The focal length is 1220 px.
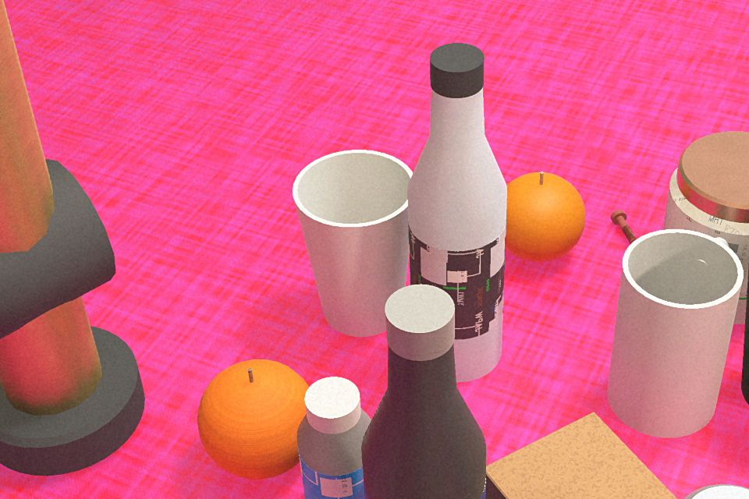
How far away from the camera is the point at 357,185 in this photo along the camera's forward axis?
0.826m

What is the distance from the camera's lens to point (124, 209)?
0.951m

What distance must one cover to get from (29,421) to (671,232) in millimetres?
407

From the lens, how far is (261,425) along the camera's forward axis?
0.703 m

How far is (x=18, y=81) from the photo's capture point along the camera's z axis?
615 millimetres

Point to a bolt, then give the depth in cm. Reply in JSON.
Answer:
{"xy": [621, 221], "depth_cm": 90.0}

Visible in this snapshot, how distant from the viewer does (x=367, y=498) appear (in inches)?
23.28

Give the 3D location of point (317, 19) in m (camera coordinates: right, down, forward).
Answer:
(-0.054, -0.218, 1.153)

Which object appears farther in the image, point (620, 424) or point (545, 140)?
point (545, 140)

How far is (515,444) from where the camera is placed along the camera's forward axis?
0.757 meters

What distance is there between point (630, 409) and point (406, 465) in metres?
0.245

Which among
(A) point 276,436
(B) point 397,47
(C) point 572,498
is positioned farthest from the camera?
(B) point 397,47

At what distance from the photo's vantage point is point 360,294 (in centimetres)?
80.1

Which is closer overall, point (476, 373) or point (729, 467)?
point (729, 467)

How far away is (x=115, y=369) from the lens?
0.773 metres

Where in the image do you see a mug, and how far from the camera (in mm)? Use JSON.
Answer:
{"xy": [671, 337], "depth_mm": 699}

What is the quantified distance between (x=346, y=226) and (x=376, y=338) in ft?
0.362

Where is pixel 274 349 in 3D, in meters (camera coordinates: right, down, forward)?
(-0.068, 0.068, 0.829)

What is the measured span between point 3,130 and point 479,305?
12.00 inches
